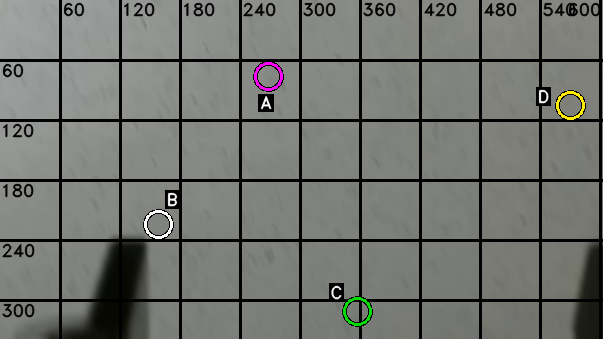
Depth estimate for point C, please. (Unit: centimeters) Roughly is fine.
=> 57
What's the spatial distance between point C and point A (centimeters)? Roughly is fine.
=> 19
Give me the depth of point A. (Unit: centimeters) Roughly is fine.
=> 48
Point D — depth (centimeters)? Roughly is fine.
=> 54
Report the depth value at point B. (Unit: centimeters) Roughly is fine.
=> 51
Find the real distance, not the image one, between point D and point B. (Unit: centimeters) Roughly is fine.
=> 27
